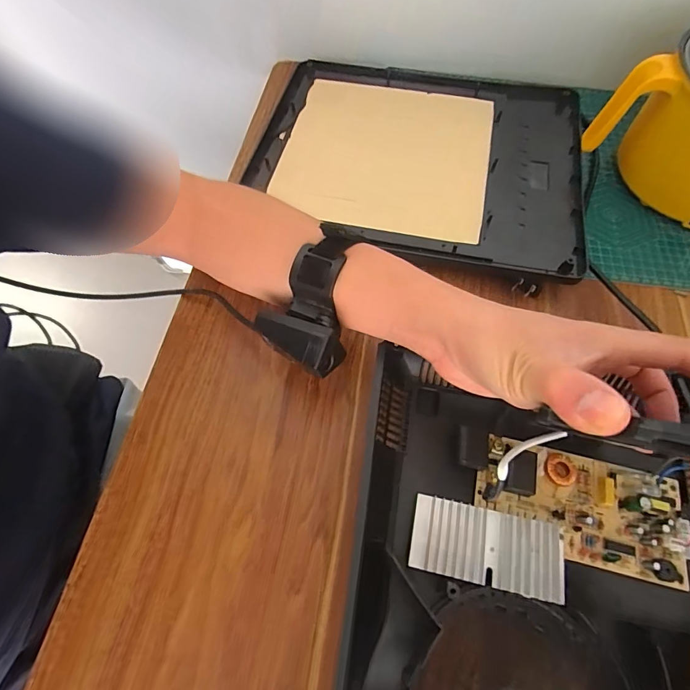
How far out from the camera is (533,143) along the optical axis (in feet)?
1.497

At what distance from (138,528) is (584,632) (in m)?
0.306

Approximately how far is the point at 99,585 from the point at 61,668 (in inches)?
1.78

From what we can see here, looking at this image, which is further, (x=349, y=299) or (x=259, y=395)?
(x=259, y=395)

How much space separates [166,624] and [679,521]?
14.10 inches

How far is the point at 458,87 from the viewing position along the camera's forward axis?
1.613ft

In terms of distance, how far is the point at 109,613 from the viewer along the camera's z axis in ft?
0.980

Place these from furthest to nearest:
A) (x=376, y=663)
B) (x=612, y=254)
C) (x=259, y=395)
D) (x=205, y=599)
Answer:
1. (x=612, y=254)
2. (x=259, y=395)
3. (x=205, y=599)
4. (x=376, y=663)

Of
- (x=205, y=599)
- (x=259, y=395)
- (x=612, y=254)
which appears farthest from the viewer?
(x=612, y=254)

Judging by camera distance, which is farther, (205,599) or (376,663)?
(205,599)

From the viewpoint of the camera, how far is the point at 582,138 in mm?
434

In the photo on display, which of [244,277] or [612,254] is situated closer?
[244,277]

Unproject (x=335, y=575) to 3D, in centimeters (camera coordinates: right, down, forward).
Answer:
(-0.6, 15.7, 30.6)

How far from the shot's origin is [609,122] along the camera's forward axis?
0.398m

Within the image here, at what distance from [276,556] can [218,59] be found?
2.198 feet

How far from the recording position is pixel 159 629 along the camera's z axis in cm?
29.6

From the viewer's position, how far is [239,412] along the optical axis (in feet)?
1.144

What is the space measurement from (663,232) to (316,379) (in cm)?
39.8

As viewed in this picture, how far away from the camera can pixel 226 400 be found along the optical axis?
0.354m

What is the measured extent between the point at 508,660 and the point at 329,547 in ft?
0.428

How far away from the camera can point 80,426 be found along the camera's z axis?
1.358 ft

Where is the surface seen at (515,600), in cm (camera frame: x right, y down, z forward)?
(11.3, 16.6, 29.0)

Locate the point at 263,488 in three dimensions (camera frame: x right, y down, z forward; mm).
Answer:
(-61, 106, 328)
